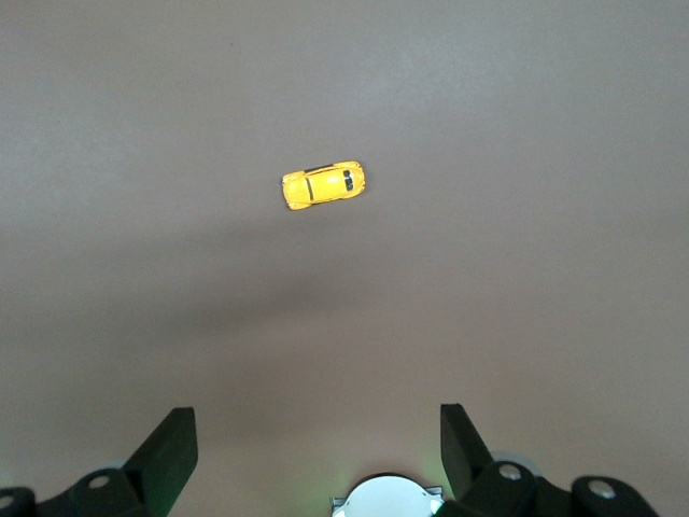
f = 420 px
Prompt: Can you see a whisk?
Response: no

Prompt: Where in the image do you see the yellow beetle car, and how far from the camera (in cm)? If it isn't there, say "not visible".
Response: (323, 184), 50.5 cm

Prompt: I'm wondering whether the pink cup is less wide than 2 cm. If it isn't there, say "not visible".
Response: not visible

